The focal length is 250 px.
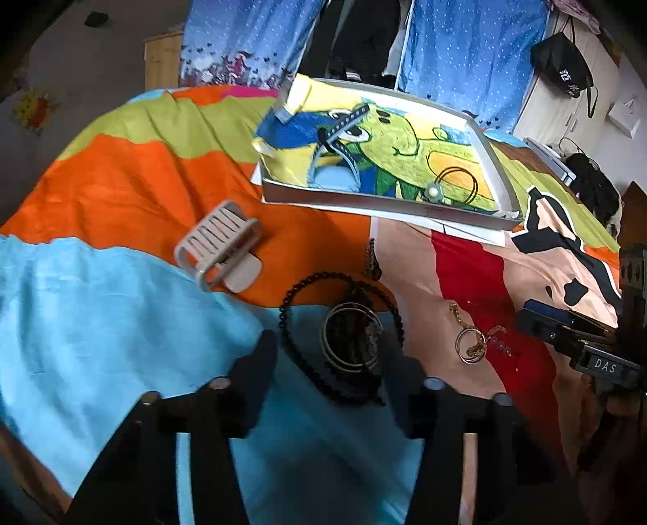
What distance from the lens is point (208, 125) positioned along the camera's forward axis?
30.2 centimetres

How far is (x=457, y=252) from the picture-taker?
278 millimetres

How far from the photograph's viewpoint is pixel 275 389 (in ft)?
0.43

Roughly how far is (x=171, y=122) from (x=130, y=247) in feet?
0.89

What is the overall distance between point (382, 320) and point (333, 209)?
0.14 metres

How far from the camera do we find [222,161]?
10.27 inches

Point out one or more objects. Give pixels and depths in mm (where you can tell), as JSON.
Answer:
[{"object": "bead", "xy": [457, 182], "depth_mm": 307}, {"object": "blue watch", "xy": [338, 133], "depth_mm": 193}, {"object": "colourful bedspread", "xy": [101, 303]}, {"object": "white tray", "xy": [364, 200], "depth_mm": 249}]

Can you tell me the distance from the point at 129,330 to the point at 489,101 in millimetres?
1346

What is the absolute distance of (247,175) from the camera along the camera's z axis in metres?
0.26

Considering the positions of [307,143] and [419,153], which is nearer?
[307,143]

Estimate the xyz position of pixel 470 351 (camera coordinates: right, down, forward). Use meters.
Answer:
(0.125, 0.069, 0.180)

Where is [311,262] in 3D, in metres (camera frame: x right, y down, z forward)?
(-0.011, -0.008, 0.201)

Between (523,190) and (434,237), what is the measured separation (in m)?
0.29

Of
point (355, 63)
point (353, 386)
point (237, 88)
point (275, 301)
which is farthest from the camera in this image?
point (355, 63)

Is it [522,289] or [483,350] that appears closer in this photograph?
[483,350]

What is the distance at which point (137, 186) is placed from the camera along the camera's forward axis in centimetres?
20.3

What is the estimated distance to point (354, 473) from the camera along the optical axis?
10.9 cm

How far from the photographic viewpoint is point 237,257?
0.577ft
